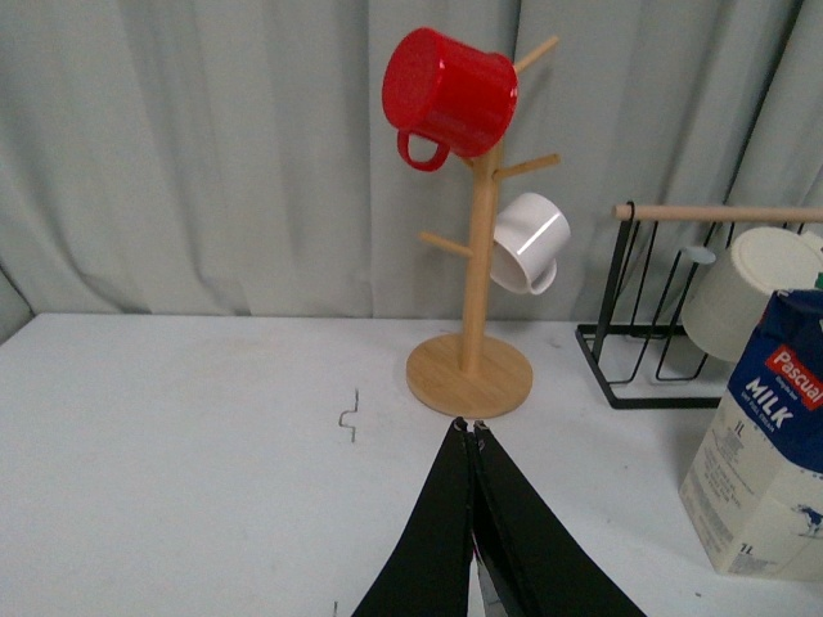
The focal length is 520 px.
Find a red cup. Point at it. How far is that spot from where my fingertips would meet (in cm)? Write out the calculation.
Where the fingertips would meet: at (456, 424), depth ≈ 10.2 cm
Red cup: at (450, 93), depth ≈ 32.3 cm
Ahead = object depth - fingertip depth = 32.3 - 10.2 = 22.1 cm
Right of the fingertips ≈ 1.6 cm
Down from the fingertips ≈ -16.3 cm
Total distance = sqrt(ahead^2 + right^2 + down^2) = sqrt(22.1^2 + 1.6^2 + (-16.3)^2) = 27.5 cm
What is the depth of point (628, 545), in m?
0.36
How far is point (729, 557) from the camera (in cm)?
33.0
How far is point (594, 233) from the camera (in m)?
0.53
